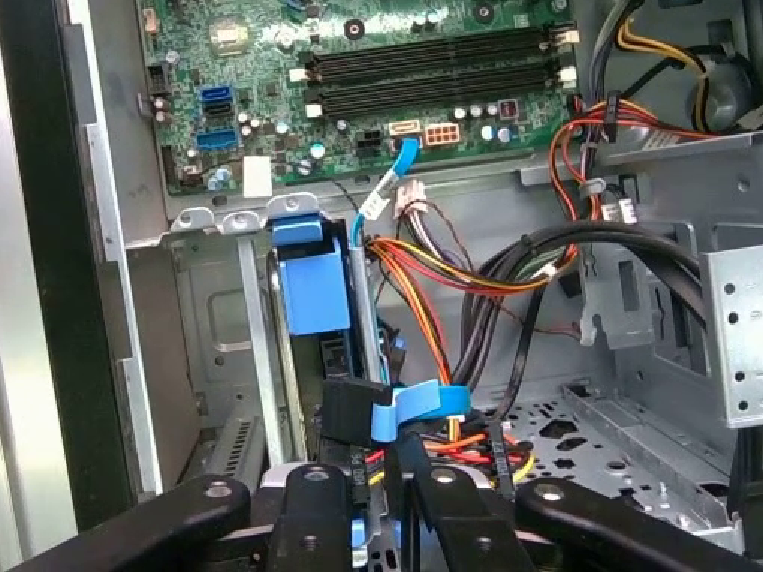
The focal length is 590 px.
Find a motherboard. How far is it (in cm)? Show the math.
Position in the image: (331, 14)
Endpoints: (139, 24), (570, 24)
Size in pixels = 570 − 139 = 431 px
True size ≈ 24.8 cm
Depth = focal length × true size ÷ size in pixels = 590 × 24.8 ÷ 431 = 33.9 cm
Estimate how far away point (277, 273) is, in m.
0.212
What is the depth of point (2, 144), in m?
0.362
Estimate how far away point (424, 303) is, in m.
0.294
